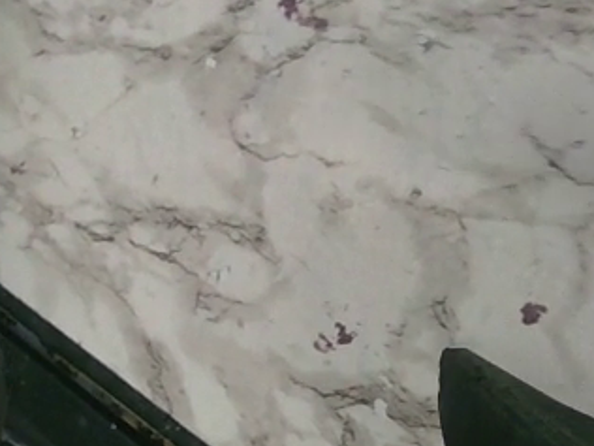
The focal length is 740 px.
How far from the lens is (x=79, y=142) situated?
383mm

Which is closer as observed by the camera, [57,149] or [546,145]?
[546,145]

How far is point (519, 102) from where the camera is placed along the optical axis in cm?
26.0

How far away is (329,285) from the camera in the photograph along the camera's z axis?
31.1cm

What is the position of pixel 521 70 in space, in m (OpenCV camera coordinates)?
(0.076, -0.051, 0.258)

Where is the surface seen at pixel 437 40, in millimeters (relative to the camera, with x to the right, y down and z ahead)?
(50, -65, 273)

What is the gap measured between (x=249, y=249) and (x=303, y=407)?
7.5 centimetres

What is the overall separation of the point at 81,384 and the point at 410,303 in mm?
222

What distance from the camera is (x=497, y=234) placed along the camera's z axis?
270mm

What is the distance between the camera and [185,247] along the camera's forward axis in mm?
352

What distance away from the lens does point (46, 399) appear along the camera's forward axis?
0.43 metres

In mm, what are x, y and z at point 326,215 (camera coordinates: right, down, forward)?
(12, -3, 307)

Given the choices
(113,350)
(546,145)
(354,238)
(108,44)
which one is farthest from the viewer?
(113,350)

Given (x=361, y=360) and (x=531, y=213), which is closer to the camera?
(x=531, y=213)

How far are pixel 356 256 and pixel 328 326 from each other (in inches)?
1.34

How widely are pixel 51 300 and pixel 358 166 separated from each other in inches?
8.41

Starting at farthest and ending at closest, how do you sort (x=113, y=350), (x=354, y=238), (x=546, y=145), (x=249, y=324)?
1. (x=113, y=350)
2. (x=249, y=324)
3. (x=354, y=238)
4. (x=546, y=145)

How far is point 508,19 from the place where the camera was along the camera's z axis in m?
0.26

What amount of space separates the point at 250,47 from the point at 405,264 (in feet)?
0.37

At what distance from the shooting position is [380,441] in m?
0.31

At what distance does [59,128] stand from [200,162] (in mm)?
100

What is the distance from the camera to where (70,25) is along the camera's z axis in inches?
14.77
